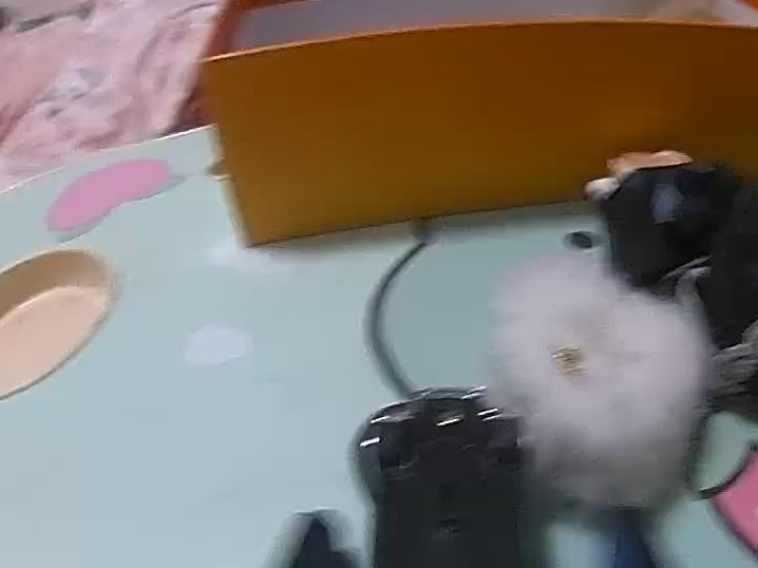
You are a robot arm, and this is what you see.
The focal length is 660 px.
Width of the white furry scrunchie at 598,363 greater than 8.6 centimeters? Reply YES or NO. NO.
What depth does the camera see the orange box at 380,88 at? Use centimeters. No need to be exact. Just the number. 17
